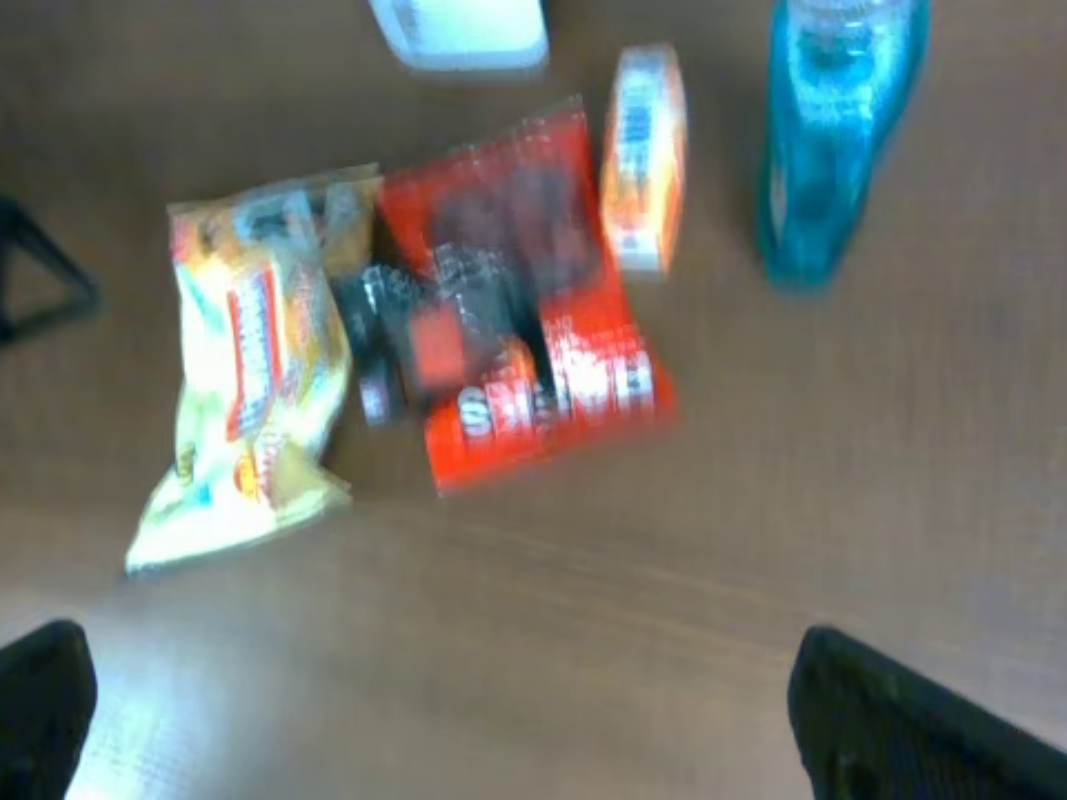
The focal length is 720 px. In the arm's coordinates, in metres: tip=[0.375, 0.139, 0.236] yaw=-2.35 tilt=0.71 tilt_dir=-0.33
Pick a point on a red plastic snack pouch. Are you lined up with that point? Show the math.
Red plastic snack pouch: pixel (501, 198)
Spot straight below the gripper: (631, 579)
Error right in the picture ≈ -0.050 m
Error up in the picture ≈ 0.176 m
Picture right, in the arm's axes = (cos(yaw), sin(yaw)) = (cos(-2.35), sin(-2.35)) = (-0.703, -0.711)
Picture up, in the arm's axes = (-sin(yaw), cos(yaw)) = (0.711, -0.703)
Move = error right × picture right + error up × picture up = -0.050 × (-0.703, -0.711) + 0.176 × (0.711, -0.703) = (0.160, -0.088) m
Target = tip + move = (0.375, 0.139) + (0.160, -0.088) = (0.535, 0.051) m
Length of the move = √(0.160² + (-0.088)²) = 0.183 m
Lined up (within 0.02 m)? 0.183 ≥ 0.02, so no
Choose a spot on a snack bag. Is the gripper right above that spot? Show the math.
Snack bag: pixel (258, 241)
Spot straight below the gripper: (631, 579)
Error right in the picture ≈ -0.176 m
Error up in the picture ≈ 0.168 m
Picture right, in the arm's axes = (cos(yaw), sin(yaw)) = (cos(-2.35), sin(-2.35)) = (-0.703, -0.711)
Picture up, in the arm's axes = (-sin(yaw), cos(yaw)) = (0.711, -0.703)
Move = error right × picture right + error up × picture up = -0.176 × (-0.703, -0.711) + 0.168 × (0.711, -0.703) = (0.243, 0.007) m
Target = tip + move = (0.375, 0.139) + (0.243, 0.007) = (0.618, 0.146) m
Length of the move = √(0.243² + 0.007²) = 0.243 m
Lined up (within 0.02 m)? 0.243 ≥ 0.02, so no
